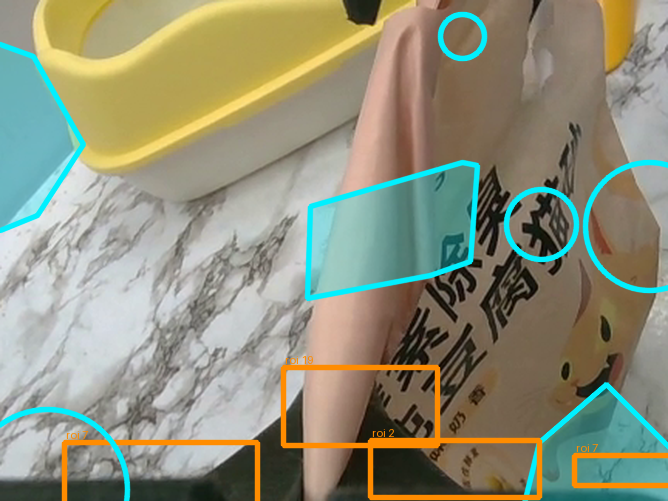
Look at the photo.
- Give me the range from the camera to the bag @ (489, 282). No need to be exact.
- Around 0.18 m.
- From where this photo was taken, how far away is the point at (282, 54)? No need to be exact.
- Around 0.45 m.
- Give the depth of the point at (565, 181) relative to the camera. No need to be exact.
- Around 0.21 m.
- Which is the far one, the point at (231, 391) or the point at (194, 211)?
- The point at (194, 211).
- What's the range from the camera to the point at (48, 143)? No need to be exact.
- Around 0.68 m.
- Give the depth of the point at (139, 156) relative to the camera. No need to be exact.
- Around 0.48 m.
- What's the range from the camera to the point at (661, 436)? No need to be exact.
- Around 0.30 m.
